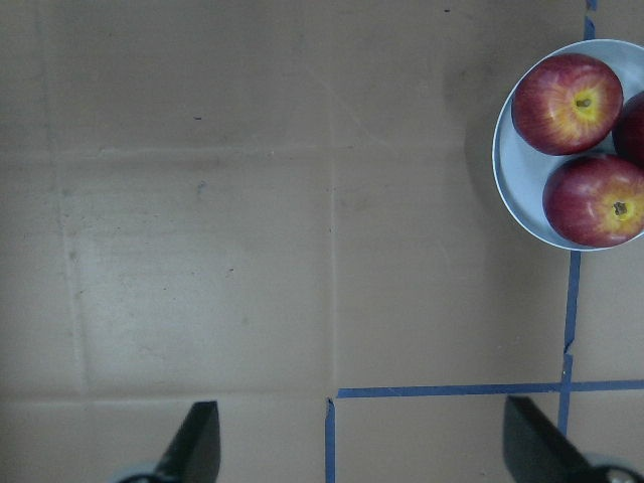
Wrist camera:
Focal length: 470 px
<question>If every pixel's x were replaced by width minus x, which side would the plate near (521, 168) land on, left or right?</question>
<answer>Left</answer>
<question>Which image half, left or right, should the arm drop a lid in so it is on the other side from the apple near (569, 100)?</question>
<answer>Left</answer>
